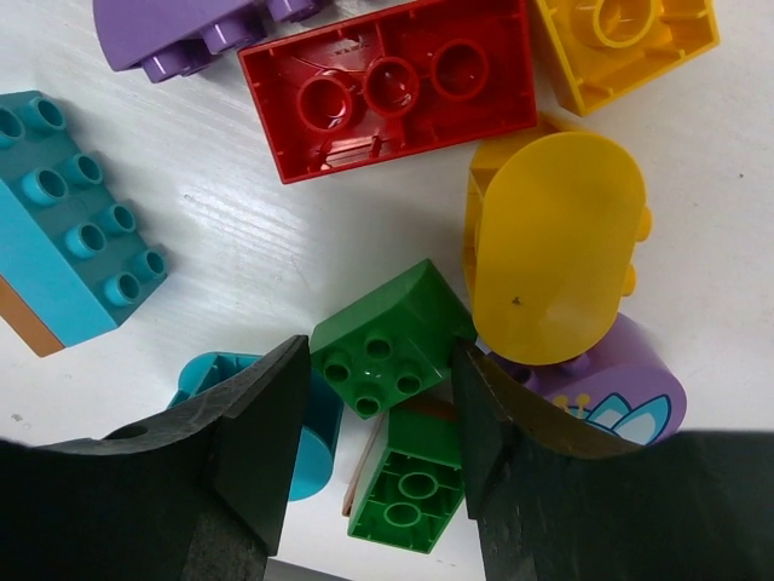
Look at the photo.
Please find the distance between the green brick near 382,350 and the gripper's fingertips.
0.006 metres
